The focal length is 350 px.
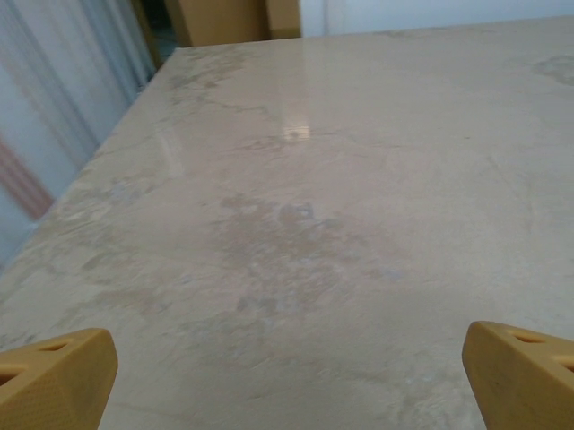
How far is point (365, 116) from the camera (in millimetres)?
341

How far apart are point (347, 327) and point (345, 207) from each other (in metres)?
0.09

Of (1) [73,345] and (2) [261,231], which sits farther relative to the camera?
(2) [261,231]

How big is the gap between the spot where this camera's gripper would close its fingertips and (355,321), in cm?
11.5

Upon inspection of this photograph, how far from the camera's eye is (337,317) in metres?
0.20

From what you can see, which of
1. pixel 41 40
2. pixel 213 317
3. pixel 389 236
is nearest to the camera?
pixel 213 317

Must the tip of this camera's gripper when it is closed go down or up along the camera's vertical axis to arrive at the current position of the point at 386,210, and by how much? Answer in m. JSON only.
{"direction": "up", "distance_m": 0.036}

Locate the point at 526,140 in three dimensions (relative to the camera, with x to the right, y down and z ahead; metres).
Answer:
(0.202, -0.060, 0.288)

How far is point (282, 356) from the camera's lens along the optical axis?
188 millimetres

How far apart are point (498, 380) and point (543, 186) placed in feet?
0.75

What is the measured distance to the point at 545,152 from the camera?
10.78 inches

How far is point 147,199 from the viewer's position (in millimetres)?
293

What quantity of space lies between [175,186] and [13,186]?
172 mm

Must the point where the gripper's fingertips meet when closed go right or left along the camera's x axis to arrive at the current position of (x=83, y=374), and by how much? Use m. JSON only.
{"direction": "left", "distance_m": 0.048}

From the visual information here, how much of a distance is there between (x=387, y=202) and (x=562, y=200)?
118 millimetres

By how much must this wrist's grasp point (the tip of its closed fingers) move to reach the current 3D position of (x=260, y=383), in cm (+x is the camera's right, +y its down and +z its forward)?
(-1.3, 5.4, 8.6)

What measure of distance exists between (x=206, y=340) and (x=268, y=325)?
1.44 inches

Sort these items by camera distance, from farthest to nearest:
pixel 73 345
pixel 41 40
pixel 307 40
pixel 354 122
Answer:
pixel 307 40
pixel 41 40
pixel 354 122
pixel 73 345

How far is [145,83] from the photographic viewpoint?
517 mm

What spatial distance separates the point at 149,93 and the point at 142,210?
21.8cm

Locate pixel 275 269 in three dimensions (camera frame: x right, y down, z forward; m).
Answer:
(-0.005, 0.037, 0.229)

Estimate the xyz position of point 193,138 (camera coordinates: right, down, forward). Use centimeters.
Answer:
(-9.1, -7.5, 35.1)

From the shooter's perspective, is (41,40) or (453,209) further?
(41,40)

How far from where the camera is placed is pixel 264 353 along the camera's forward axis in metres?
0.19

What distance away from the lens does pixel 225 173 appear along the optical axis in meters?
0.30

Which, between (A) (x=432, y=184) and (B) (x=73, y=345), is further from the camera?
(A) (x=432, y=184)

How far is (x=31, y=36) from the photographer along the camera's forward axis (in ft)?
1.16
